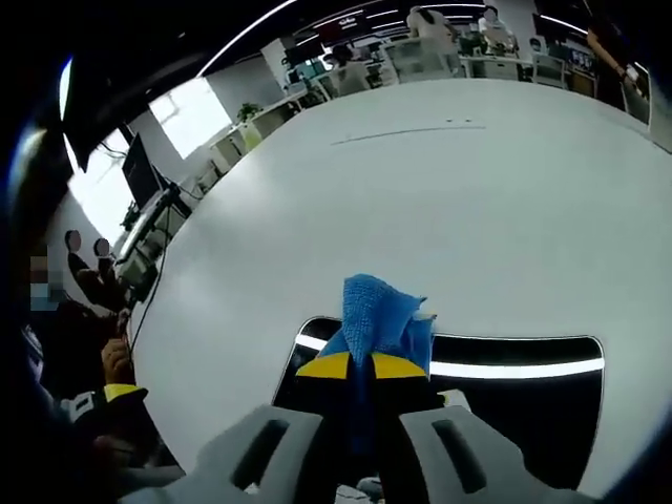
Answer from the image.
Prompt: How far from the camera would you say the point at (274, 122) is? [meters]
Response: 3.08 metres from the camera.

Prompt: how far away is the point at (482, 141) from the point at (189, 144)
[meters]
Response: roughly 4.90 metres

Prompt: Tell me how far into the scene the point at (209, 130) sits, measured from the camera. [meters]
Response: That's 3.39 metres.

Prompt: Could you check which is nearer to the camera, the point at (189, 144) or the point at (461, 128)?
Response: The point at (461, 128) sits closer.

